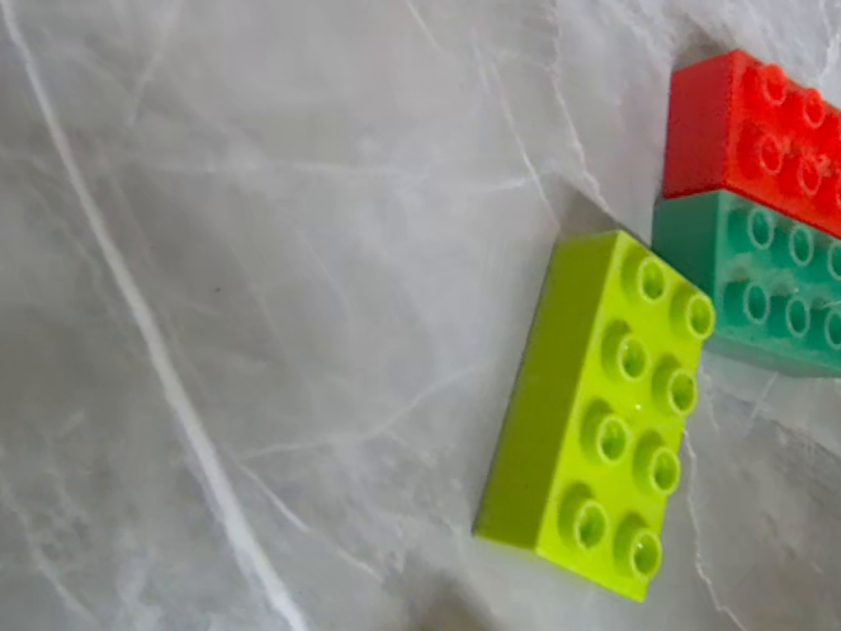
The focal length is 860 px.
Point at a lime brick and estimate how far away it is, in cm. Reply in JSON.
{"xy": [586, 472], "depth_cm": 16.6}
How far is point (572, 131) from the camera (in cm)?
19.7
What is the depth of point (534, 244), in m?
0.188
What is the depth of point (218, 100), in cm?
14.9
